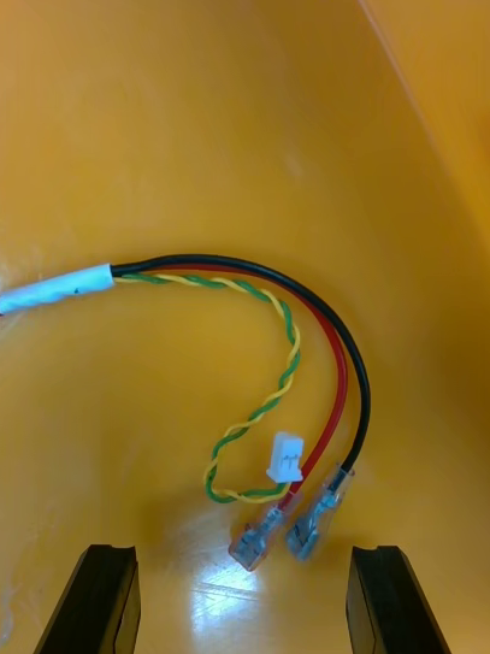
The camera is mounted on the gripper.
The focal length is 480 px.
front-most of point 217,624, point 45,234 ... Point 45,234
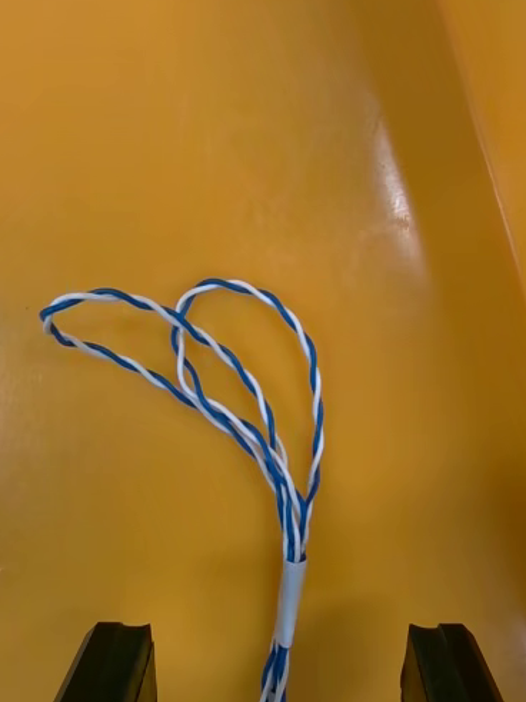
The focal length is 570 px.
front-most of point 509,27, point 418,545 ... Point 509,27
